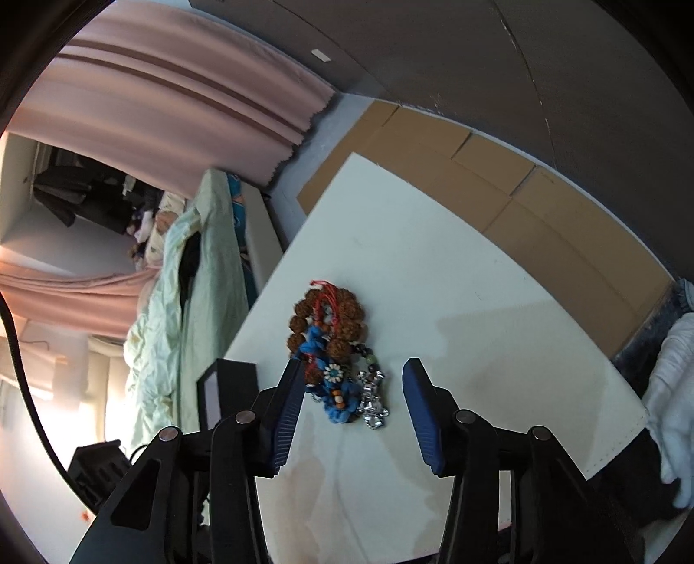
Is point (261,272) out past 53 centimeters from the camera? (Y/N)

Y

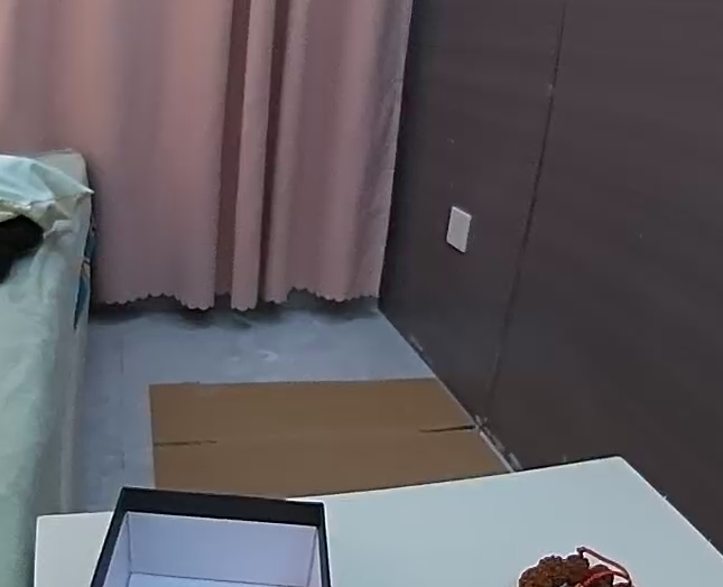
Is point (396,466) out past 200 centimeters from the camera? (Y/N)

N

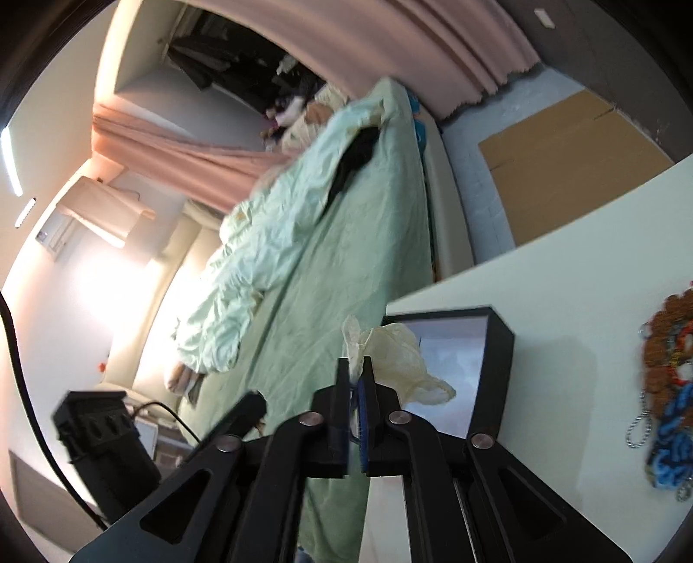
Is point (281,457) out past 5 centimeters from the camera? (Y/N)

Y

